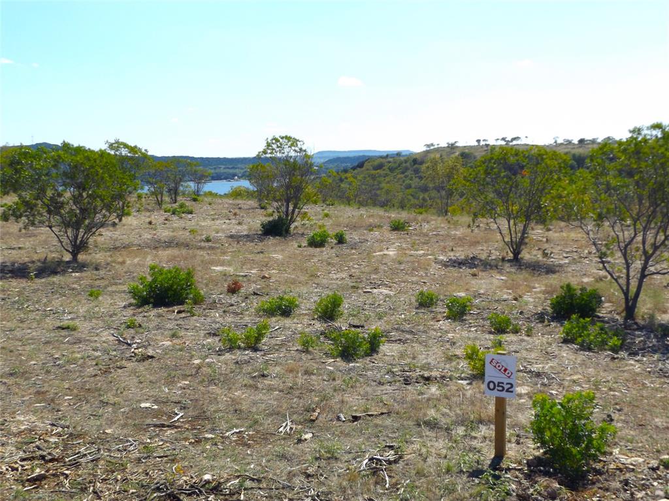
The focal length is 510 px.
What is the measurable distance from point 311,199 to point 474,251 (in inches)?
300

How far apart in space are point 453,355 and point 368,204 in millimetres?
35519

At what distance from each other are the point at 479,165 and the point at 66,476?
13713 mm

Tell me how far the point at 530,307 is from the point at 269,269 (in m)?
6.61

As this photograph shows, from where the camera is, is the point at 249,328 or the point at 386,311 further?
the point at 386,311

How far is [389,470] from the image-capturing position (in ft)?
14.0

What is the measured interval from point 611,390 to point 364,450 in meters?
3.26

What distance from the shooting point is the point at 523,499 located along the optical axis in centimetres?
388

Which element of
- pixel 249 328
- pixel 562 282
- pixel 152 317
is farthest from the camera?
pixel 562 282

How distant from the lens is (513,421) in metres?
5.16

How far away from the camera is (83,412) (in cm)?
536

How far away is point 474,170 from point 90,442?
13.3 meters

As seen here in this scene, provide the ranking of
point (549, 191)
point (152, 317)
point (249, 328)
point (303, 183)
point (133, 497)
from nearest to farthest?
point (133, 497)
point (249, 328)
point (152, 317)
point (549, 191)
point (303, 183)

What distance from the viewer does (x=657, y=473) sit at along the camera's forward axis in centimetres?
418

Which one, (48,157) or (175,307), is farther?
(48,157)

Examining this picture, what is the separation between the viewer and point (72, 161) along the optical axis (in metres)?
13.1

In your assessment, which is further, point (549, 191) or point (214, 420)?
point (549, 191)

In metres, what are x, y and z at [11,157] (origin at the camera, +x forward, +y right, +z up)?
(12.88, -8.19, 2.35)

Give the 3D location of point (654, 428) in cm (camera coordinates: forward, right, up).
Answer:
(498, 314, -174)

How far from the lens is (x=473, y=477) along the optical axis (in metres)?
4.14

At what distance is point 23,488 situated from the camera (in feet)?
13.3

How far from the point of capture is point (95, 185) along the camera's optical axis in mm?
13641

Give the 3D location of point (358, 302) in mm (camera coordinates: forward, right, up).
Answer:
(10359, 486, -1052)
